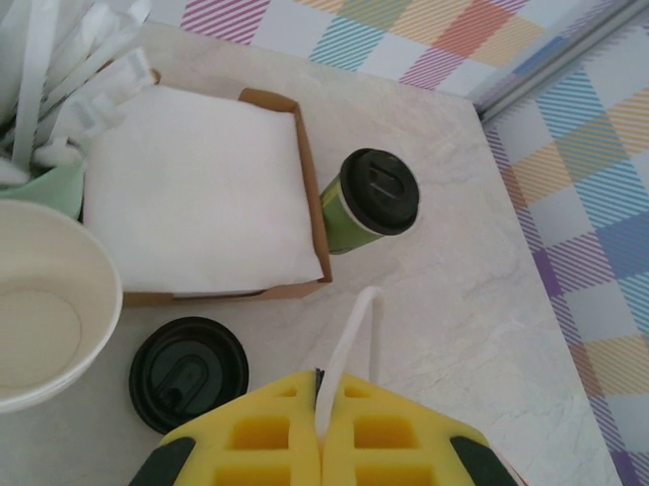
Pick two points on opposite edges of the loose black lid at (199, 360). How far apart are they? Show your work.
Real size ≈ 8.9 cm
Edges: (130, 396), (238, 341)
Size in pixels = √((238 − 130)² + (396 − 341)²) = 121 px
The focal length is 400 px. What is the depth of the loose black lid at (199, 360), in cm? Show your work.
Depth = focal length × real size ÷ size in pixels = 400 × 8.9 ÷ 121 = 29.4 cm
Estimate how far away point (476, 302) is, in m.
0.559
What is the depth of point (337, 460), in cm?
5.8
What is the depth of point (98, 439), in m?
0.289
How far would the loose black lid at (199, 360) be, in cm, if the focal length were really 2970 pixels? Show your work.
Depth = focal length × real size ÷ size in pixels = 2970 × 8.9 ÷ 121 = 218.5 cm
